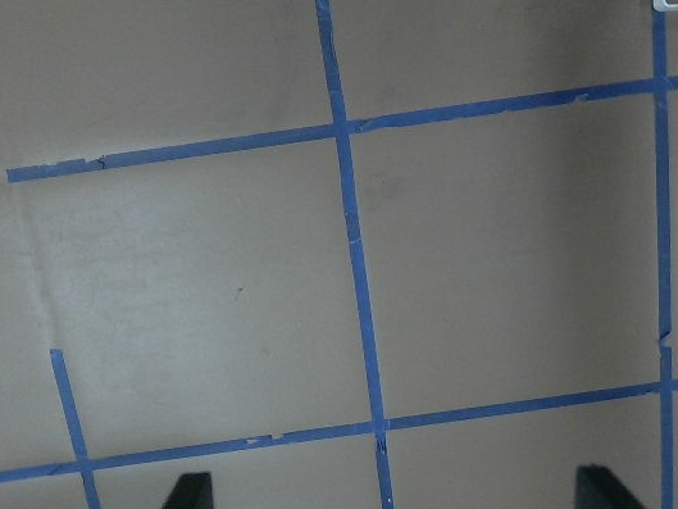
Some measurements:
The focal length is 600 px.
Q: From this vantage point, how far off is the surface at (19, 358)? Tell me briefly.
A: 47.4 centimeters from the camera.
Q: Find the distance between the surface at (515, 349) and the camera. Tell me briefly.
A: Approximately 47.6 centimeters.
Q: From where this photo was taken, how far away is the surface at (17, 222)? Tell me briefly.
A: Maybe 45.3 centimeters.
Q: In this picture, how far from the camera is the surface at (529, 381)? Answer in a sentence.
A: I'd say 48.2 centimeters.
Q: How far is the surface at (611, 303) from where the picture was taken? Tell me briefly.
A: Estimated at 47.0 centimeters.
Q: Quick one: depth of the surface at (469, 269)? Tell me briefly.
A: Maybe 46.4 centimeters.
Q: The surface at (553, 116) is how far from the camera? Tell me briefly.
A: Roughly 44.2 centimeters.
